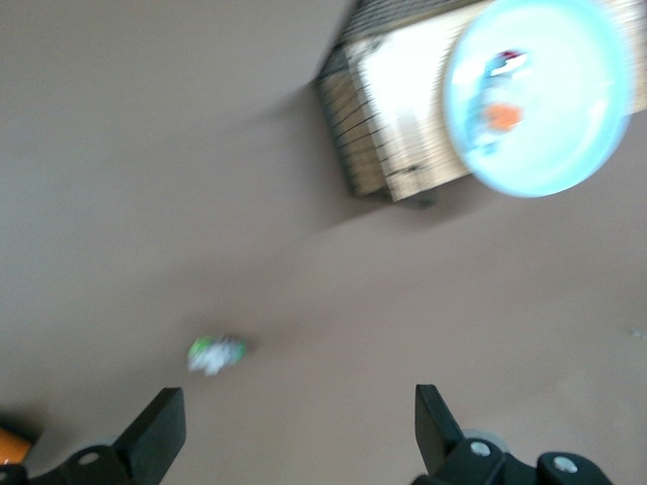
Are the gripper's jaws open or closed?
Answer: Wide open
From the camera's viewpoint, is the plate located at (556, 141) closer in than the point at (172, 317)?
Answer: Yes.
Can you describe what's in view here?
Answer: The camera looks at a plain greyish-brown surface, with two black gripper fingers at the bottom edge. At the upper right, a light blue round plate holding a few small colourful items rests on a woven, basket-like object. A small white and green item lies on its own on the surface, and something orange and black shows at the lower left edge.
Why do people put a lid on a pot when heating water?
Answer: It traps heat and steam, so the water boils sooner.
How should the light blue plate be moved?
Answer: Keep it level so nothing slides off
